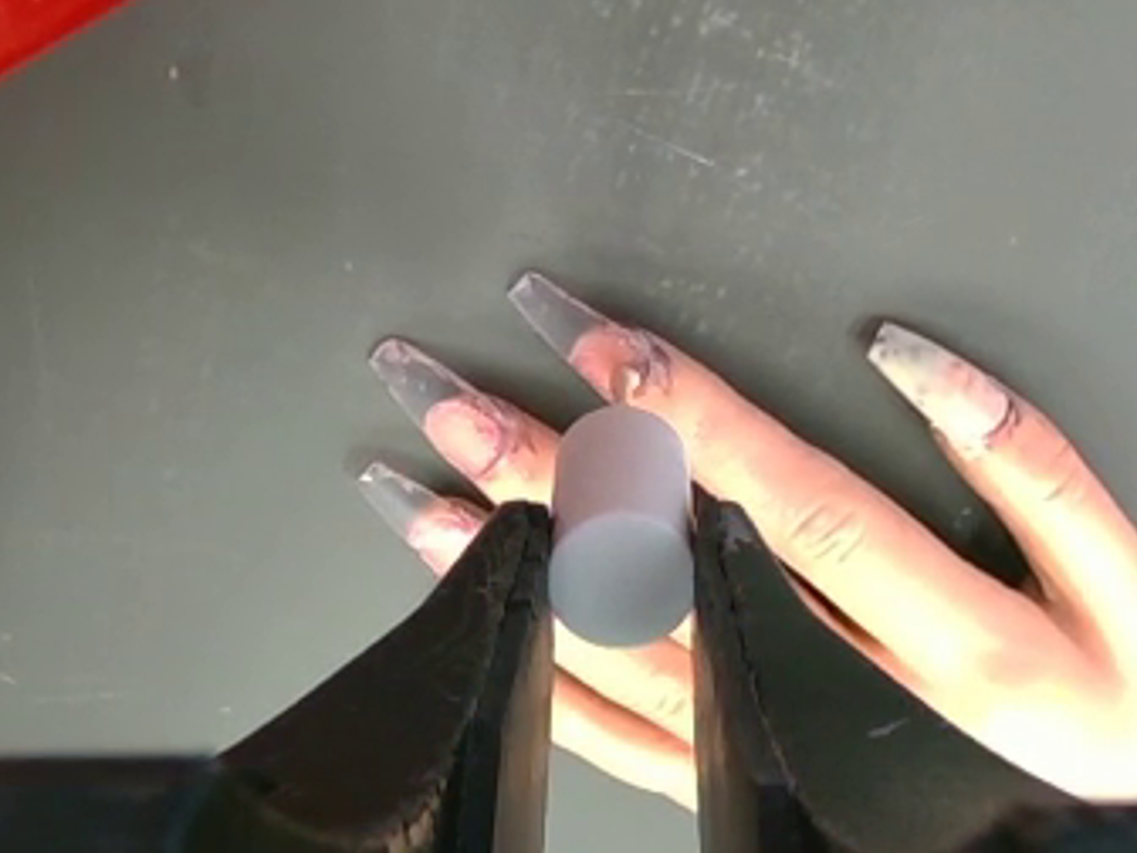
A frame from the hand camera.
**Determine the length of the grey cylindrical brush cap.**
1.1 inches

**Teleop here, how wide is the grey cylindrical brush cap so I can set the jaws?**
0.5 inches

